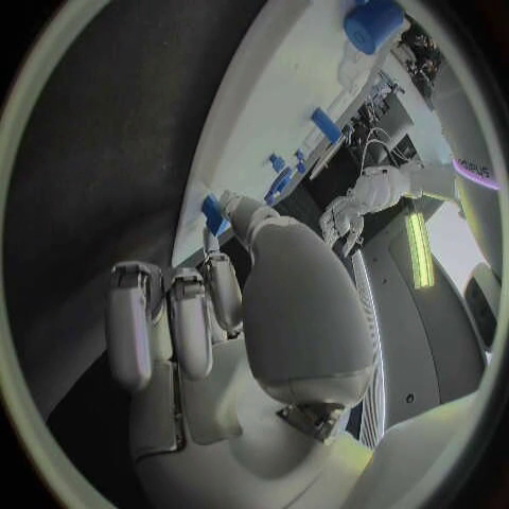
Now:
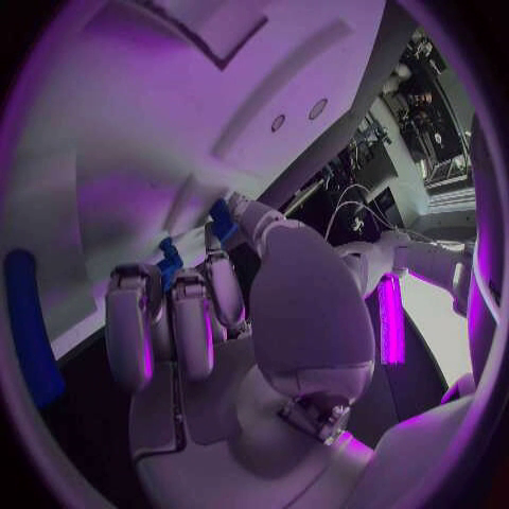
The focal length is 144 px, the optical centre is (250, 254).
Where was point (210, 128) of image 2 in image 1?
[329, 105]
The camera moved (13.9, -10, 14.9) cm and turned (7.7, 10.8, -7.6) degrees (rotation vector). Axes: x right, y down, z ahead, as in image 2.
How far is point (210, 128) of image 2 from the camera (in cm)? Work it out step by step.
Same point in image 1: (329, 105)
Lens distortion: too large to triangulate
Depth by eye: about 6.5 cm
